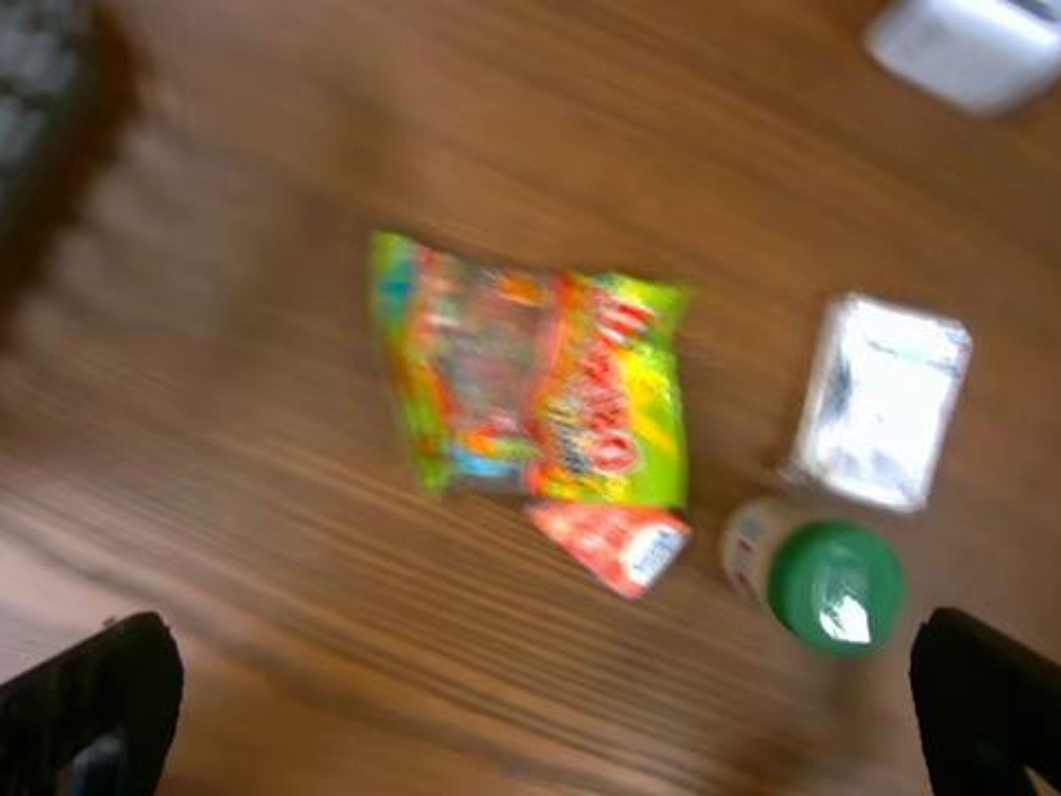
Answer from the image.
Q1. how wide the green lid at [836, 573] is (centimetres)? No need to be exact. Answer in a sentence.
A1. I'd put it at 6 cm.

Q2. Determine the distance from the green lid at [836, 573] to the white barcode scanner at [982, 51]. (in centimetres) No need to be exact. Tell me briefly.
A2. approx 29 cm

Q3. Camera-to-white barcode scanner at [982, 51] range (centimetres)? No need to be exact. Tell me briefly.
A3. About 39 cm.

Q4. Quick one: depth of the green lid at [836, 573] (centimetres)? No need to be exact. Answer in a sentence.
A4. Its depth is about 35 cm.

